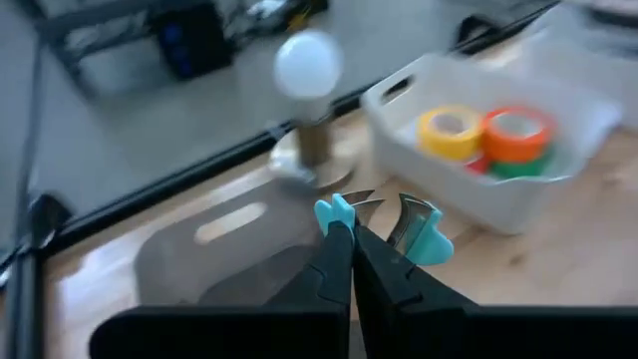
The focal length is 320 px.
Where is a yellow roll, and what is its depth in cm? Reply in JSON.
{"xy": [451, 124], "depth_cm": 35.4}
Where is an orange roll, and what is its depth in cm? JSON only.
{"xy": [516, 125], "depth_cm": 33.9}
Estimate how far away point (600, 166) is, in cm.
39.9
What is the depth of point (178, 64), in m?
2.078
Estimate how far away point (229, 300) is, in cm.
28.5
